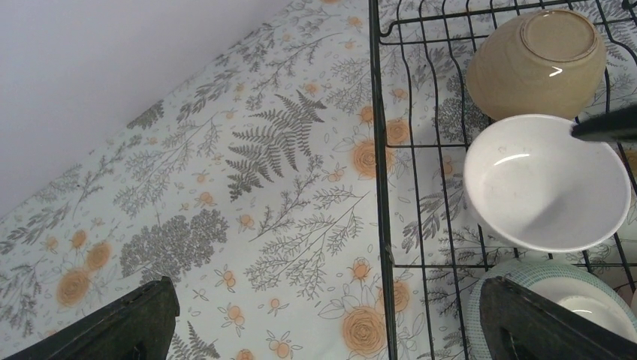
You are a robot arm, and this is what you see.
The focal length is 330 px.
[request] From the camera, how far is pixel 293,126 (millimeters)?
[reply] 388
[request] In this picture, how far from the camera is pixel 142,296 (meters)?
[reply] 0.081
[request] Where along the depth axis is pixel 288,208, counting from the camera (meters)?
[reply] 0.351
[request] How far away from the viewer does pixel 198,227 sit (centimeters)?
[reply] 36.2
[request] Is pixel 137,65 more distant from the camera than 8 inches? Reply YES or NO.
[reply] YES
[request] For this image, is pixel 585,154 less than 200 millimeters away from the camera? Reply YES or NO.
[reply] NO
